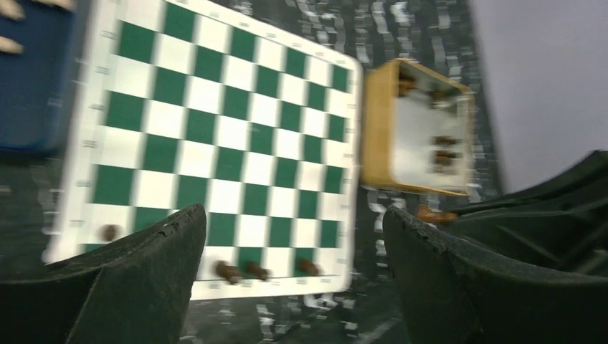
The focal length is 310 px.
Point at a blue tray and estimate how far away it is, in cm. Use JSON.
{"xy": [39, 73], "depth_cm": 27.0}
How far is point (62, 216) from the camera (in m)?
0.273
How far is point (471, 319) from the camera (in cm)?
7.3
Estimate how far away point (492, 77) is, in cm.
66.0
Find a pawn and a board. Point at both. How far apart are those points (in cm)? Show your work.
Pawn: pixel (226, 271), depth ≈ 33.1 cm
Board: pixel (216, 120), depth ≈ 35.0 cm
Difference across the image ≈ 16.7 cm
Depth difference = 35.0 - 33.1 = 1.9 cm
Distance = √(difference across the image² + depth difference²) = √(16.7² + 1.9²) = 16.8 cm
